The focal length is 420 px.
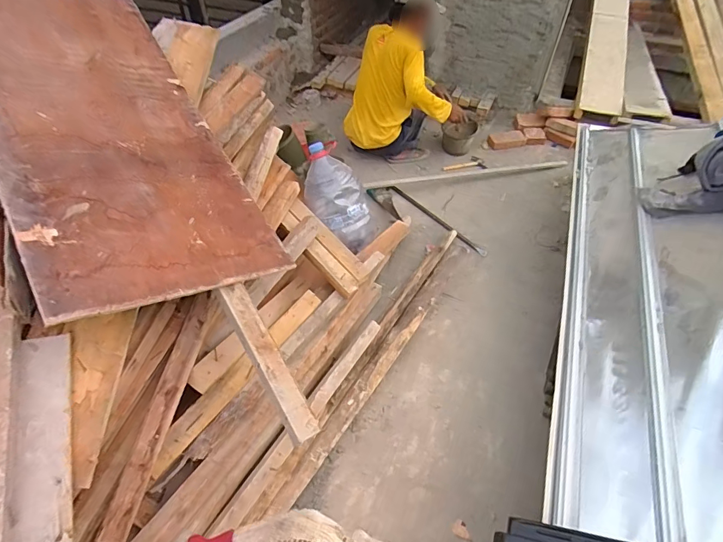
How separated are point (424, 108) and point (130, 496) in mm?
2222

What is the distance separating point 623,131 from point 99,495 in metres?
2.477

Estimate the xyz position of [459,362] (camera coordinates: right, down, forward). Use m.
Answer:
(0.391, 0.365, 1.666)

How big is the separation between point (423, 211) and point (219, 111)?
3.907 ft

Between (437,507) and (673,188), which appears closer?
(437,507)

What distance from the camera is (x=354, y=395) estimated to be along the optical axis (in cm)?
145.9

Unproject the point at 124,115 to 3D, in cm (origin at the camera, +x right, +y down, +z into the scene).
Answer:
(-79.7, -52.2, 140.6)

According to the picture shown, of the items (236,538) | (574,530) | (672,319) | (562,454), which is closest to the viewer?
(236,538)

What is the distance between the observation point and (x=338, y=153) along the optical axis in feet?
8.979

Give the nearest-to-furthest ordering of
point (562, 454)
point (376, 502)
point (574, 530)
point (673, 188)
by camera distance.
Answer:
point (574, 530)
point (562, 454)
point (376, 502)
point (673, 188)

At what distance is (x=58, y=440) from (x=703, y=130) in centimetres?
236.2

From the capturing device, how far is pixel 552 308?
1785 millimetres

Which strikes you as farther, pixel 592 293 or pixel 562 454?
pixel 592 293

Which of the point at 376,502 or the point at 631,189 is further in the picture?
the point at 631,189

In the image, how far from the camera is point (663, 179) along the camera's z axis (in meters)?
1.631

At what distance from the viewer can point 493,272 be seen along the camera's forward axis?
194.4 cm

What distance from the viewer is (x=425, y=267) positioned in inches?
75.28

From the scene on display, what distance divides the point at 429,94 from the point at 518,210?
81.4 centimetres

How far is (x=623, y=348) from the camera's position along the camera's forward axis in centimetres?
125.7

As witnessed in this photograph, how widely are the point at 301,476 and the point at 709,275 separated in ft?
4.453

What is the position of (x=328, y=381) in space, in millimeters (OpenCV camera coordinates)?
(-111, 364, 1381)

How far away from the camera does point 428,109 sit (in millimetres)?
2372

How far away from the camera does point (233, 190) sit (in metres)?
1.316
